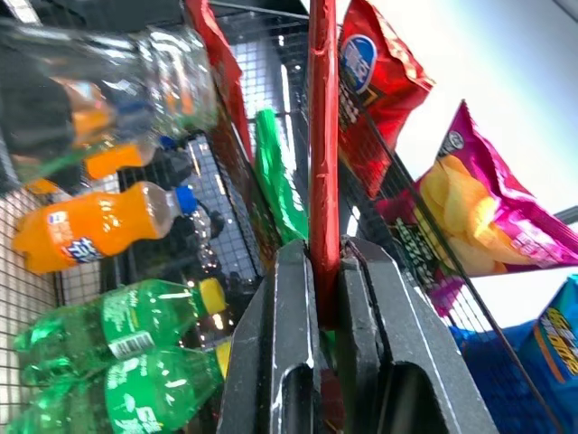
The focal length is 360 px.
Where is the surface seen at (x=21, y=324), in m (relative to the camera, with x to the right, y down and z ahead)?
(-0.218, 0.091, 0.288)

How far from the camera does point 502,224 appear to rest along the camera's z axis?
244mm

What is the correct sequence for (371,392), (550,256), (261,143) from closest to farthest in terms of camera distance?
1. (371,392)
2. (261,143)
3. (550,256)

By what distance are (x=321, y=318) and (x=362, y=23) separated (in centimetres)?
31.0

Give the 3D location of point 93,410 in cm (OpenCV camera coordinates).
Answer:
(-13.3, 13.5, 24.1)

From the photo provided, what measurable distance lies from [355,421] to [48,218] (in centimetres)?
33.1

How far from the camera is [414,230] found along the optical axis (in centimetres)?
32.2

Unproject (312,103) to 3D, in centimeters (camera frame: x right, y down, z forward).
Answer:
(0.6, -2.5, 8.1)

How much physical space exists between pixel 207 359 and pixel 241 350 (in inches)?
9.30

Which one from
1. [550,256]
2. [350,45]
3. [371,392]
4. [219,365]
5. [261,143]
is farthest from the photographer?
[350,45]

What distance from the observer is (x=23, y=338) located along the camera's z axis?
275 millimetres

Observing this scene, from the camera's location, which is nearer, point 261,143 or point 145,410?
point 261,143

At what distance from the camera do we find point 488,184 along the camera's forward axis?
0.249 meters

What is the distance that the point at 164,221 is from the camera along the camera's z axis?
1.143ft

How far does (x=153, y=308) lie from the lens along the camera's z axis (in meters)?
0.290

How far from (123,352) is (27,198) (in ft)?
0.649

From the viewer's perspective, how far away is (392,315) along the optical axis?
6.4cm

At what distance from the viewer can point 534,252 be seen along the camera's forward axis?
9.23 inches

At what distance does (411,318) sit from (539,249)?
0.731 feet

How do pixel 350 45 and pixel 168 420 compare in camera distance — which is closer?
pixel 168 420

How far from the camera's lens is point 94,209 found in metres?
0.318

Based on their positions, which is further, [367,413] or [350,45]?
[350,45]

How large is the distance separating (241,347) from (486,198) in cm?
23.9
